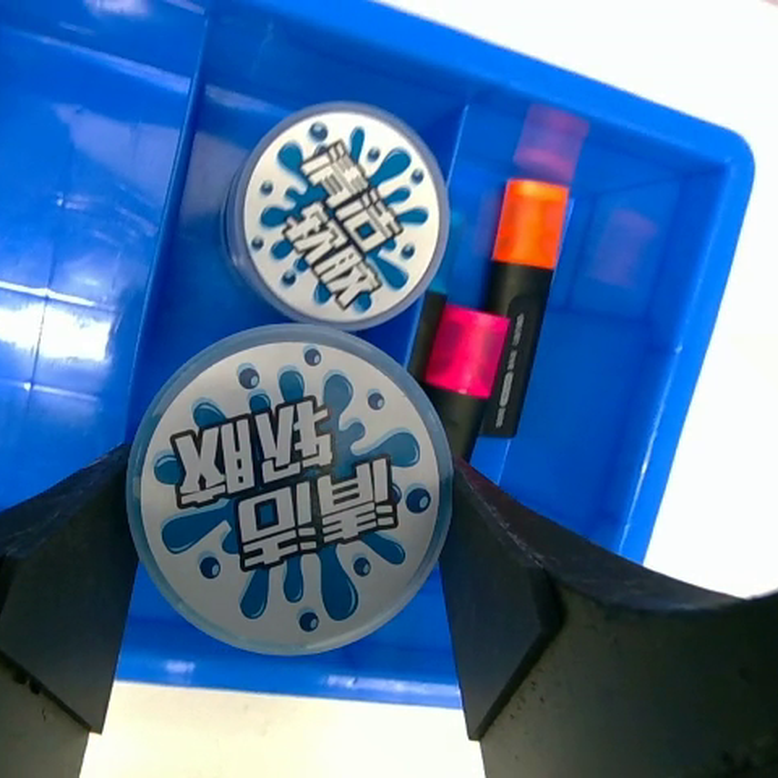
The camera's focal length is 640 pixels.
The remaining forward travel before the fingers are even with the blue tray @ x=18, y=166 is 4.7 inches.
I need to move sideways to line up with the blue tray, and the move is 3.9 inches left.
